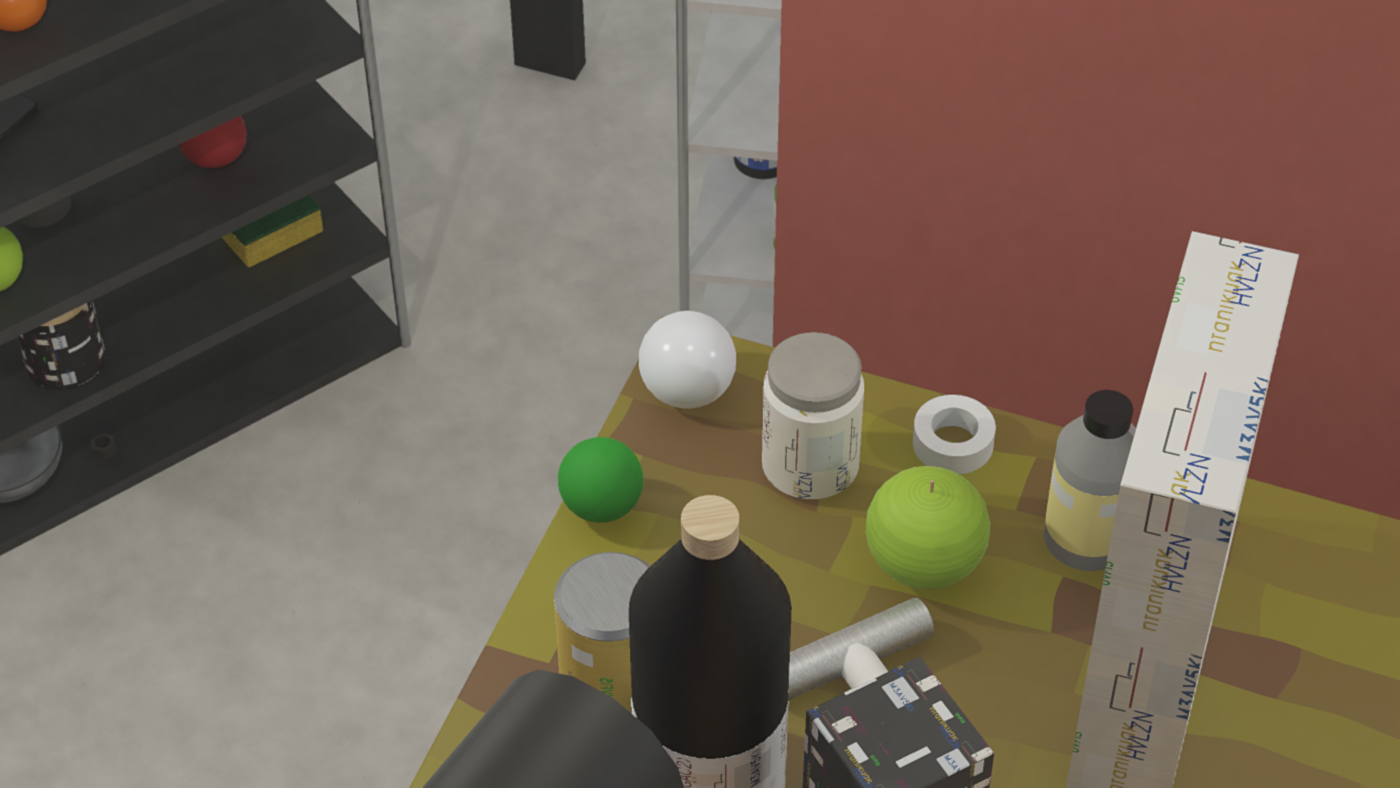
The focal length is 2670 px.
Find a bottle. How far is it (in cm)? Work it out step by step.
Pixel: (713, 654)
Opposite edges: (629, 641), (790, 641)
Apparent size = 790 - 629 = 161 px
Actual size ≈ 8.6 cm
Depth = focal length × actual size / apparent size = 2670 × 8.6 / 161 = 142.6 cm
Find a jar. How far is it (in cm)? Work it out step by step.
Pixel: (812, 416)
Opposite edges: (811, 498), (814, 333)
Apparent size = √((814 - 811)² + (498 - 333)²) = 165 px
Actual size ≈ 11.3 cm
Depth = focal length × actual size / apparent size = 2670 × 11.3 / 165 = 182.9 cm
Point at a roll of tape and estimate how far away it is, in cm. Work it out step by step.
Pixel: (959, 417)
Opposite edges: (914, 427), (993, 440)
Apparent size = √((993 - 914)² + (440 - 427)²) = 80 px
Actual size ≈ 5.4 cm
Depth = focal length × actual size / apparent size = 2670 × 5.4 / 80 = 180.2 cm
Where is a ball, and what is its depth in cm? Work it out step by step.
Pixel: (687, 359)
Opposite edges: (687, 311), (687, 408)
Apparent size = 408 - 311 = 97 px
Actual size ≈ 6.6 cm
Depth = focal length × actual size / apparent size = 2670 × 6.6 / 97 = 181.7 cm
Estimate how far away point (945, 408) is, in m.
1.816
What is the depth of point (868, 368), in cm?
229.1
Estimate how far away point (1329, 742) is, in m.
1.658
